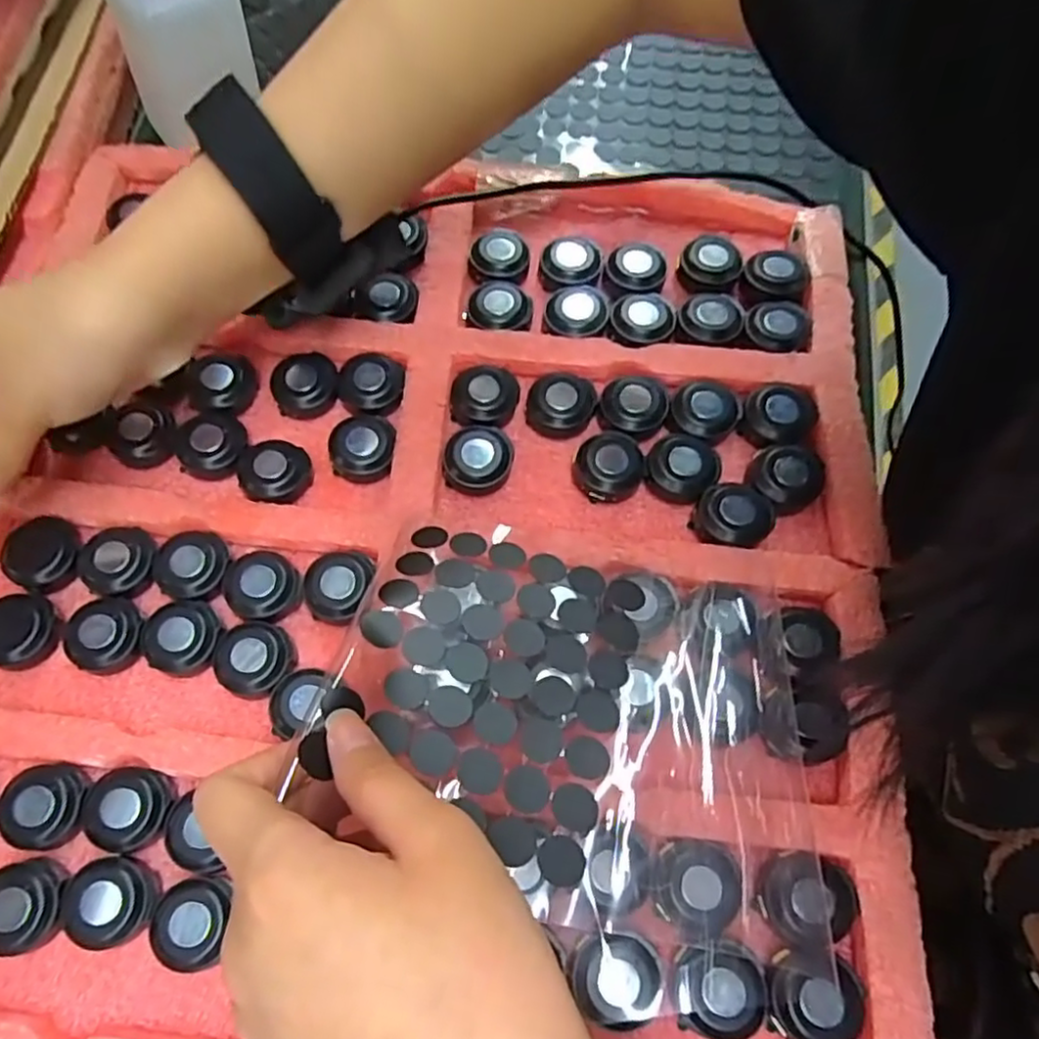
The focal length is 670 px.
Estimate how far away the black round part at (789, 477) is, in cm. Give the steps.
Endpoints: (745, 481), (824, 481)
True size ≈ 3.4 cm
Size in the image = 824 - 745 = 79 px
Distance = focal length * true size / size in the image = 670 * 3.4 / 79 = 28.8 cm
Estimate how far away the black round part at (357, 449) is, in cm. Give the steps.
Endpoints: (361, 415), (361, 483)
True size ≈ 3.0 cm
Size in the image = 483 - 415 = 68 px
Distance = focal length * true size / size in the image = 670 * 3.0 / 68 = 29.6 cm
